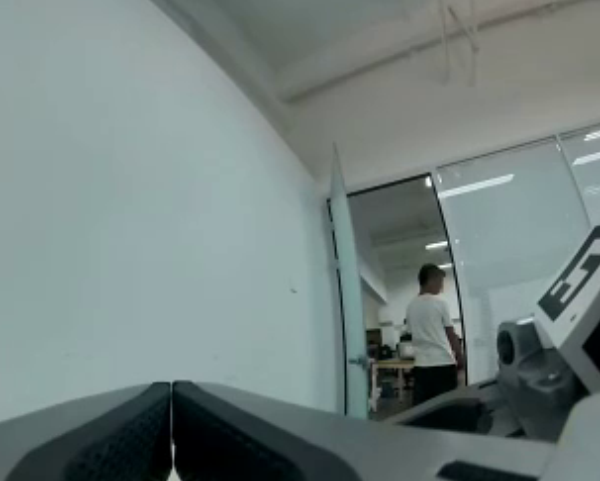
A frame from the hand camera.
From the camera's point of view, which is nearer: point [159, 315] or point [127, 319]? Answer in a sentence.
It looks like point [127, 319] is nearer.
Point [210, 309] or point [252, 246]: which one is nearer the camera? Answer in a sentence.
That's point [210, 309].
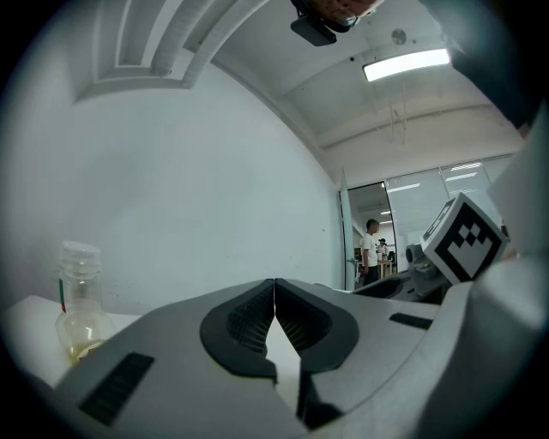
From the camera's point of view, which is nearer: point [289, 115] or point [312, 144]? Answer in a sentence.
It looks like point [289, 115] is nearer.
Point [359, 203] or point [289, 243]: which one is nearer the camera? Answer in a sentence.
That's point [289, 243].
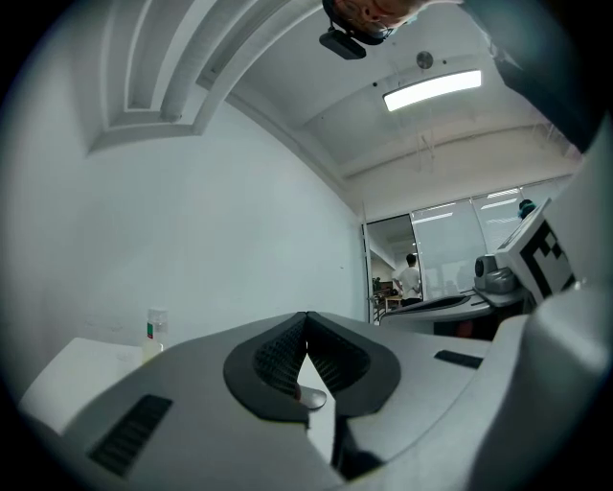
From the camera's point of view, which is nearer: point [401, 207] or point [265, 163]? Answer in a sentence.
It looks like point [265, 163] is nearer.
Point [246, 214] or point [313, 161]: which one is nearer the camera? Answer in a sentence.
That's point [246, 214].
